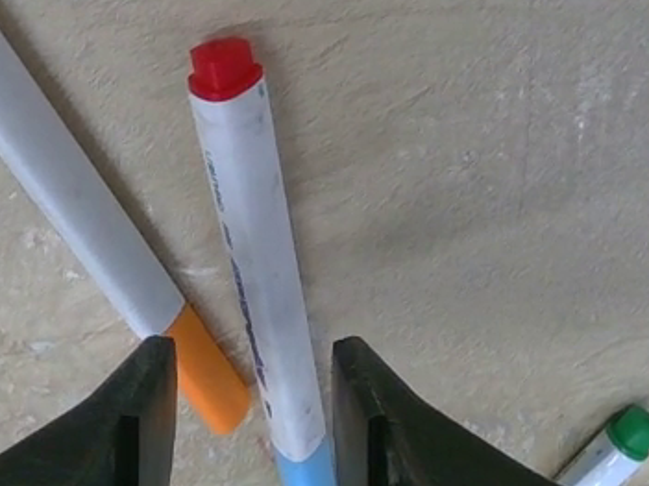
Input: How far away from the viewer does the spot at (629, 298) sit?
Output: The camera is 17 centimeters from the spot at (629, 298).
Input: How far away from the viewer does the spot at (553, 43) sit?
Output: The camera is 14 centimeters from the spot at (553, 43).
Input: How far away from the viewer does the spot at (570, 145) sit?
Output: The camera is 15 centimeters from the spot at (570, 145).
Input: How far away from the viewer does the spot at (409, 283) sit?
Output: The camera is 16 centimeters from the spot at (409, 283).
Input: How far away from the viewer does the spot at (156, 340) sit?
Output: The camera is 14 centimeters from the spot at (156, 340).
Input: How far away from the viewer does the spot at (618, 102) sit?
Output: The camera is 14 centimeters from the spot at (618, 102).
